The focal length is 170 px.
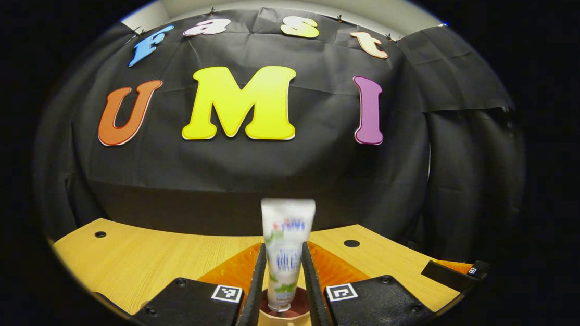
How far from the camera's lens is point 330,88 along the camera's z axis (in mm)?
533

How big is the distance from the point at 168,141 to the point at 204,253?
37.0 cm

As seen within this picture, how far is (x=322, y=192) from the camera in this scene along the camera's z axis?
522mm

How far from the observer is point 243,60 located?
460 mm

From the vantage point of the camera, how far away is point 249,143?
18.18 inches

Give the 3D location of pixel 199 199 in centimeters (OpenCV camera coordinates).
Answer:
(-25.8, 11.4, 41.5)

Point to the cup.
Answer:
(283, 311)

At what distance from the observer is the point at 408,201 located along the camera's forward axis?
607 mm

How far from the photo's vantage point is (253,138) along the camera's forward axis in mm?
463

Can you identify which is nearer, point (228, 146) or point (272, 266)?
point (272, 266)

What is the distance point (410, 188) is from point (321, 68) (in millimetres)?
682

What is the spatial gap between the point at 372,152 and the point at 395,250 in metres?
0.391

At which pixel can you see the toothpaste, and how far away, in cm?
(286, 245), 11.3 cm

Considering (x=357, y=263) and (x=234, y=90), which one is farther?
(x=234, y=90)

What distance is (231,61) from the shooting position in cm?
44.9

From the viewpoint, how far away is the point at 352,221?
55.8cm

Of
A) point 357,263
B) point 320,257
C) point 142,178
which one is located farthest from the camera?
point 142,178

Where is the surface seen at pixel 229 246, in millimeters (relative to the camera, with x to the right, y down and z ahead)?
(-164, 255, 379)

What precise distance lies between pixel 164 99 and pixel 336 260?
61.5 centimetres
